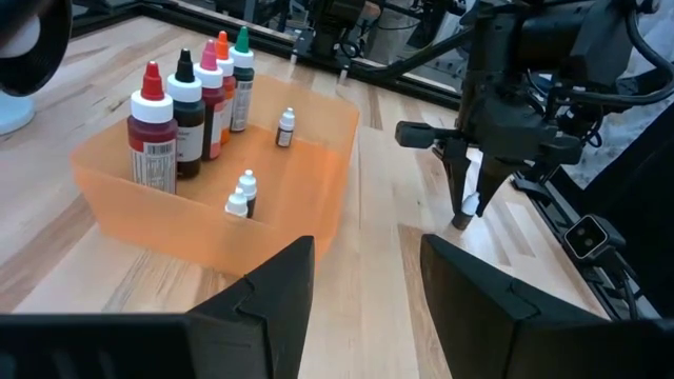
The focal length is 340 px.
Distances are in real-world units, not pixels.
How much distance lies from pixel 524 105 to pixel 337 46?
0.482 meters

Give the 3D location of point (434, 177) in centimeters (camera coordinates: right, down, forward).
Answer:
(13.8, -2.2, 49.4)

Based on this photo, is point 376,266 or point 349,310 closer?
point 349,310

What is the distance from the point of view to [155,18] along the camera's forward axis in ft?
2.217

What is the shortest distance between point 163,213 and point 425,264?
7.83 inches

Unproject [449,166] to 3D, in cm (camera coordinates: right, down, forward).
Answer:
(11.8, -2.8, 36.6)

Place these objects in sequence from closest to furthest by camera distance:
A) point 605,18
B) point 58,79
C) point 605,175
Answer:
point 605,18
point 58,79
point 605,175

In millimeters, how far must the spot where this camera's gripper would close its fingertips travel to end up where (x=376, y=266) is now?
222

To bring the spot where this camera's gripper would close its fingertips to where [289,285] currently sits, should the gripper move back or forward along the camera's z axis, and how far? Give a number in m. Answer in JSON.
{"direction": "back", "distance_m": 0.035}

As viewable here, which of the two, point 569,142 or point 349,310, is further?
point 569,142

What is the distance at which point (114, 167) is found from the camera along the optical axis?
0.269 metres

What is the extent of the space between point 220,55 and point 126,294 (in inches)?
9.23

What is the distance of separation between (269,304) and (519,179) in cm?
58.4

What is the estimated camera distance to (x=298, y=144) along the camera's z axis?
455mm

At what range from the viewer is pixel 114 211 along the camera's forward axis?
0.792 ft

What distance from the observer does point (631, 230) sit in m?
1.983

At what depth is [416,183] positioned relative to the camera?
46.7 centimetres

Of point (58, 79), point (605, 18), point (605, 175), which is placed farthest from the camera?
point (605, 175)

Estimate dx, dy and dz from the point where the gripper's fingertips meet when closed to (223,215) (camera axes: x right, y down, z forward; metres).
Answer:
(-0.087, -0.004, 0.117)

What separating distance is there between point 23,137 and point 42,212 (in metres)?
0.110

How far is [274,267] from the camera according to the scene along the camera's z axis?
0.265 feet

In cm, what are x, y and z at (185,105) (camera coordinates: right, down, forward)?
(-13.0, -7.4, 28.8)

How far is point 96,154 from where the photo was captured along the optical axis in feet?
0.809

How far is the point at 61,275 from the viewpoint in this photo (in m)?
0.231

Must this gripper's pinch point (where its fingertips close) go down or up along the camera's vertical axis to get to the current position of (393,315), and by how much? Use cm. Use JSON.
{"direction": "down", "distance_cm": 8.4}

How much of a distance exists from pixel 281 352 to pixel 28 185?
32.5 cm

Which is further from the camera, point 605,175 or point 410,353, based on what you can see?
point 605,175
